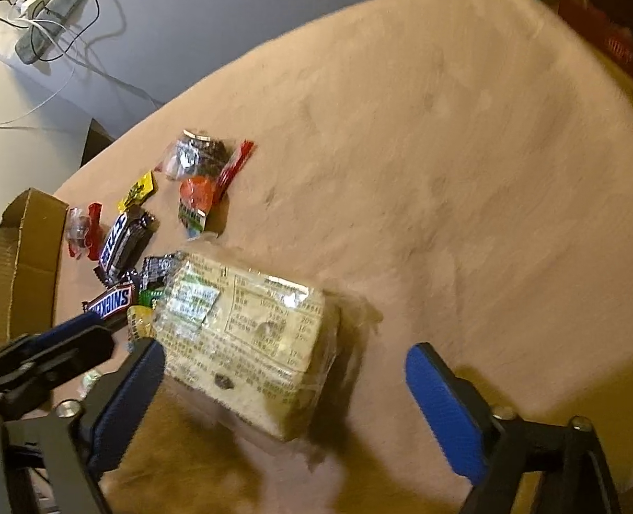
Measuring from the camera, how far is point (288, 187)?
0.650ft

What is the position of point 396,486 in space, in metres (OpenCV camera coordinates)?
(0.046, 0.120, 0.135)

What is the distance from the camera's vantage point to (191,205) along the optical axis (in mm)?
207

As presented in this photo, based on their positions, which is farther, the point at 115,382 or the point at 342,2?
the point at 342,2

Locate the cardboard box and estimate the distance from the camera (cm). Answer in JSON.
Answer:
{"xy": [23, 259], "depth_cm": 25.0}

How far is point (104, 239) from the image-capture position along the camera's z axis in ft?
0.864

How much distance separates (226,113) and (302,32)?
104mm

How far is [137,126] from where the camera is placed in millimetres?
297

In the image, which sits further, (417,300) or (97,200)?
(97,200)

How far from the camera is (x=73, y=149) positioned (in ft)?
1.922

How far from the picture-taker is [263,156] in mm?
213

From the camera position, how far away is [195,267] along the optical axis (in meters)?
0.168

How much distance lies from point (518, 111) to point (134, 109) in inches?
33.61

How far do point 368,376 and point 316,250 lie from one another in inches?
2.93

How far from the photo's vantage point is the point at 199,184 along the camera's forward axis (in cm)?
20.8

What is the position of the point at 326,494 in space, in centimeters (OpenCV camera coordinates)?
(0.9, 13.5, 14.6)

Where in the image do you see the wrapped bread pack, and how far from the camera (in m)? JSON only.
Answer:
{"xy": [245, 343], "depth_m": 0.145}

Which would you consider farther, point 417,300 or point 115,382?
point 417,300

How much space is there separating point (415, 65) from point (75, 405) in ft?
0.820
